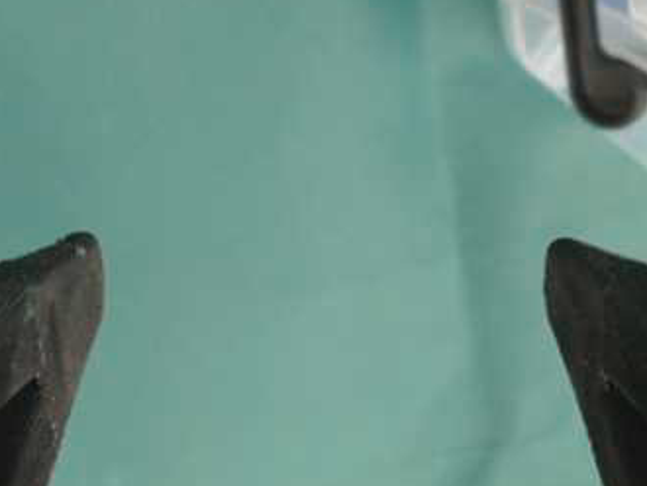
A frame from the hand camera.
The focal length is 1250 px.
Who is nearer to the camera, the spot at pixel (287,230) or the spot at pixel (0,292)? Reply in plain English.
In this photo, of the spot at pixel (287,230) and the spot at pixel (0,292), the one closer to the camera is the spot at pixel (0,292).

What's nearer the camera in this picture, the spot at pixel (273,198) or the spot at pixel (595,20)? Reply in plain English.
Between the spot at pixel (595,20) and the spot at pixel (273,198), the nearer to the camera turns out to be the spot at pixel (595,20).

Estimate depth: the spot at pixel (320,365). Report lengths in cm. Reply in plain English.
The distance from the camera to the spot at pixel (320,365) is 42.6 centimeters.

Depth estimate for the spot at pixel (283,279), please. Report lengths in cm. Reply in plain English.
Along the camera's viewing axis, the spot at pixel (283,279) is 41.3 centimeters out.

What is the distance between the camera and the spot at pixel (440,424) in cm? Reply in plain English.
The range from the camera to the spot at pixel (440,424) is 44.3 centimeters.

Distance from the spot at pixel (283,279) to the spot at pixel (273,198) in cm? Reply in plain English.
Straight-line distance, the spot at pixel (273,198) to the spot at pixel (283,279): 2.8 centimeters.

